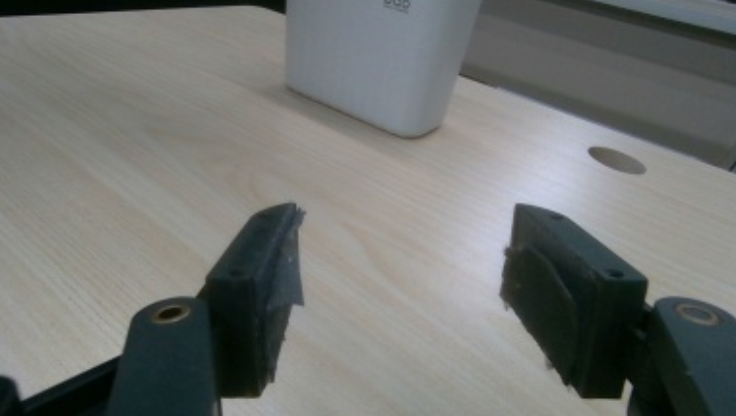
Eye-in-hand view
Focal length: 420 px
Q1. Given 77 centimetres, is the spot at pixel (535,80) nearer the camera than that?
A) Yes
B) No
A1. B)

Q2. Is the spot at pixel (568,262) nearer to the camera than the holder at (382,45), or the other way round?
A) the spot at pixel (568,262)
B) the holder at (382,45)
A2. A)

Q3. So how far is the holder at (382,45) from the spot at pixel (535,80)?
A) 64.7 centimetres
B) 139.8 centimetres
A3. B)

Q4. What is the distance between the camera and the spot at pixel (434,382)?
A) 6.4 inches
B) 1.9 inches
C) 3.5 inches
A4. A)

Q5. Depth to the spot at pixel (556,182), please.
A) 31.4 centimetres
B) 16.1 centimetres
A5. A)

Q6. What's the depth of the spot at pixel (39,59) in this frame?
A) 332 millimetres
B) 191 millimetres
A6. A)

